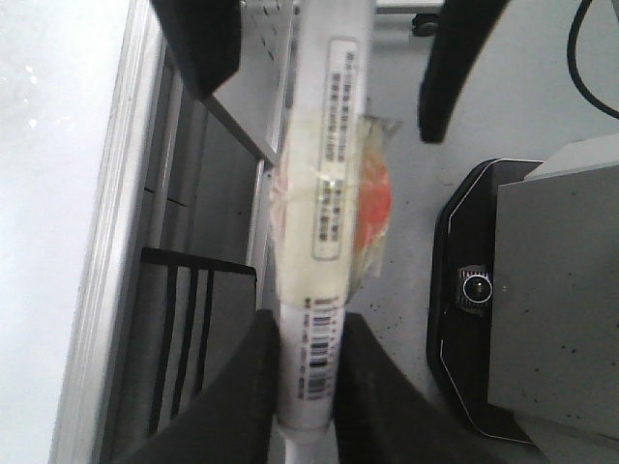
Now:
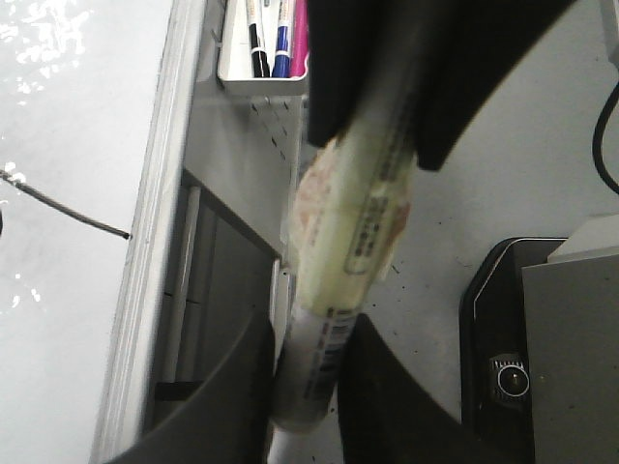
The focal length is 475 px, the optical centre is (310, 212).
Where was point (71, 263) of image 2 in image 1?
[60, 117]
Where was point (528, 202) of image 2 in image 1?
[513, 125]
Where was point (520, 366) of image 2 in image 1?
[485, 276]
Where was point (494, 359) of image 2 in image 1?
[462, 269]
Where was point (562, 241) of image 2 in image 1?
[540, 162]
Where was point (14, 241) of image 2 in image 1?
[5, 89]
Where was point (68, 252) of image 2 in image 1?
[57, 107]
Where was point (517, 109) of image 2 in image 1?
[515, 29]
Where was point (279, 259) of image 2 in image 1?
[263, 160]
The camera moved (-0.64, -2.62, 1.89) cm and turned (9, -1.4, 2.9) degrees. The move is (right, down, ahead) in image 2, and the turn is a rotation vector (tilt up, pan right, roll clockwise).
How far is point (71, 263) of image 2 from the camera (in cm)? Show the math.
Same point in image 1: (60, 117)
Lens distortion: small
Without the rotation = (60, 117) rotated by (-9, 1.4, -2.9) degrees = (76, 206)
Parallax in y = 206 − 263 = -57 px
Pixels from centre = 206 − 212 = -6 px
Depth = (focal length × move down − pixels from centre × move ahead) / parallax = (475 × (-2.62) − (-6) × 1.89) / (-57) = (-1244.5 − (-11.34)) / (-57) = -1233.16 / (-57) = 21.6 cm
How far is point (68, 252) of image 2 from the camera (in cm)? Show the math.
Same point in image 1: (57, 107)
Lens distortion: small
Without the rotation = (57, 107) rotated by (-9, 1.4, -2.9) degrees = (74, 196)
Parallax in y = 196 − 252 = -56 px
Pixels from centre = 196 − 212 = -16 px
Depth = (focal length × move down − pixels from centre × move ahead) / parallax = (475 × (-2.62) − (-16) × 1.89) / (-56) = (-1244.5 − (-30.24)) / (-56) = -1214.26 / (-56) = 21.7 cm
